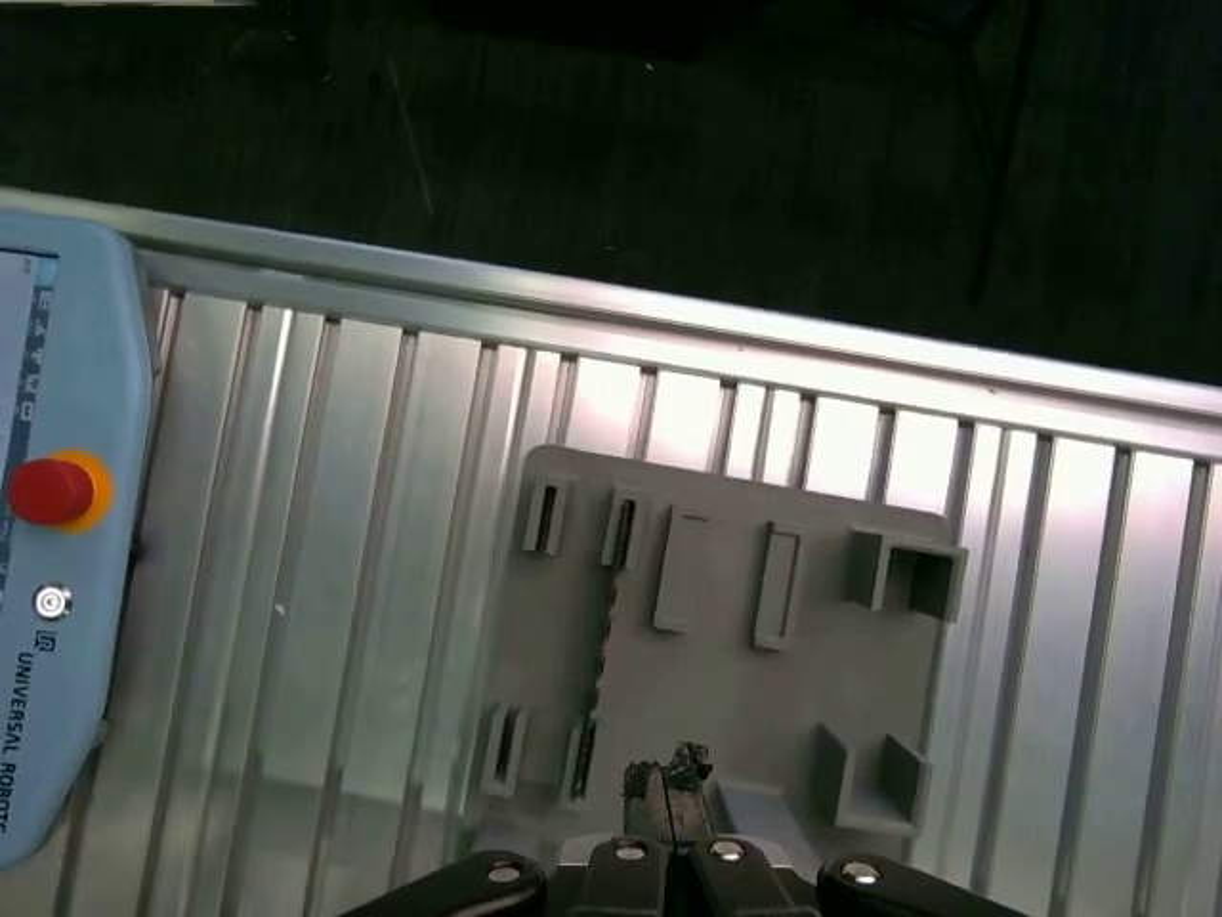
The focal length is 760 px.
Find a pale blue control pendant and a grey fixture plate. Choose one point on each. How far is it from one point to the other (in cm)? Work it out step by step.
Pale blue control pendant: pixel (65, 631), depth ≈ 33.3 cm
Grey fixture plate: pixel (728, 688), depth ≈ 36.1 cm
Difference in the image plane ≈ 30.1 cm
Depth difference = 36.1 - 33.3 = 2.8 cm
Distance = sqrt(difference in the image plane^2 + depth difference^2) = sqrt(30.1^2 + 2.8^2) = 30.2 cm
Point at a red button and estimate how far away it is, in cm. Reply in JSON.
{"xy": [54, 490], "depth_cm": 31.7}
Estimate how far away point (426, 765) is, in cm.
36.5
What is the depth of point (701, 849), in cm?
12.1
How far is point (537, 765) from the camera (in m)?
0.359
